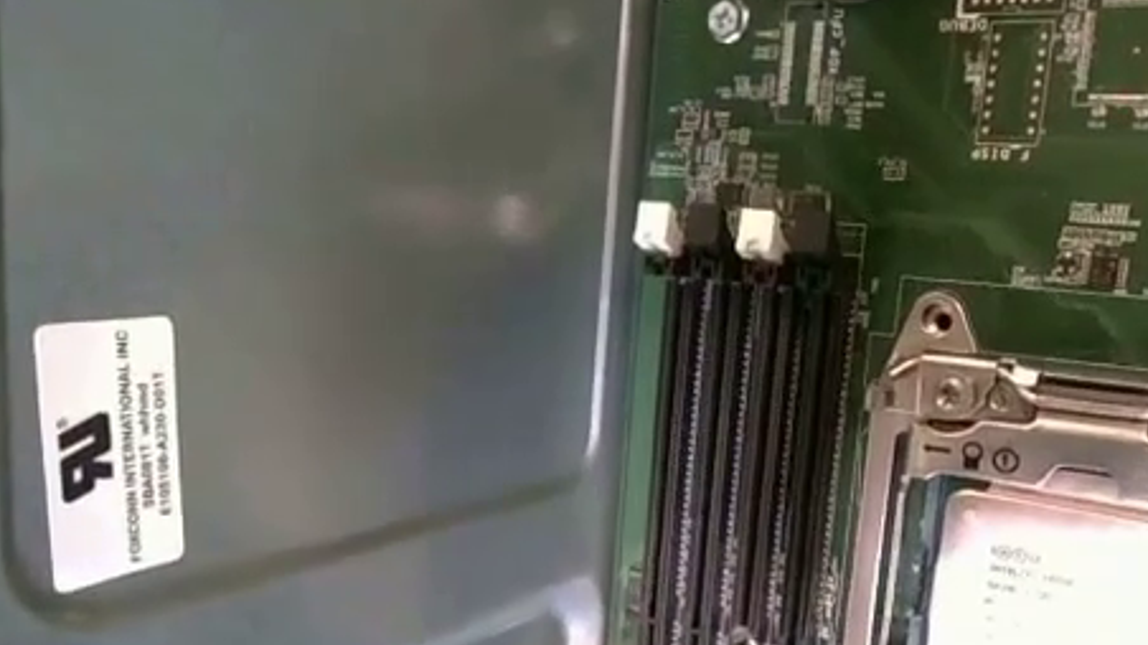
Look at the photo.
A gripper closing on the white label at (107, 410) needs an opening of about 1.5 cm.
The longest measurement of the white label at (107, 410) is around 2.9 cm.
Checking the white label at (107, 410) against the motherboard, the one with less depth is the white label.
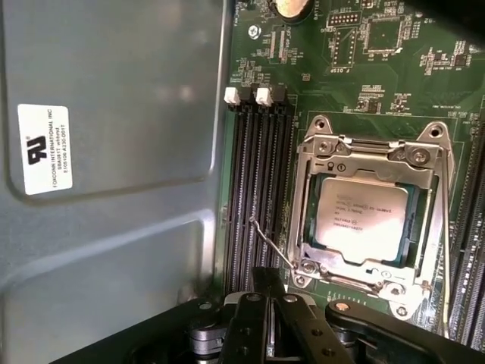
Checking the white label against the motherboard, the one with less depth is the white label.
